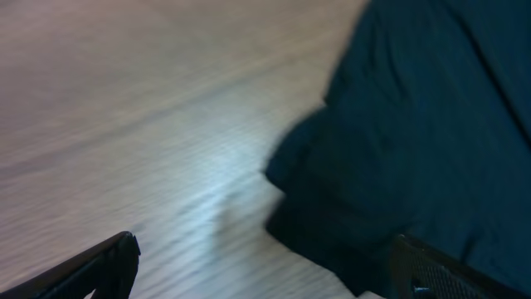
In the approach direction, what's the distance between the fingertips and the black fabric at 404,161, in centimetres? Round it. 14
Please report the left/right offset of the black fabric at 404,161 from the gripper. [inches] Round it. 5 to the right
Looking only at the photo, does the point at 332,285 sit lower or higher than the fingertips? lower
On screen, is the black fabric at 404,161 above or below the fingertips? above
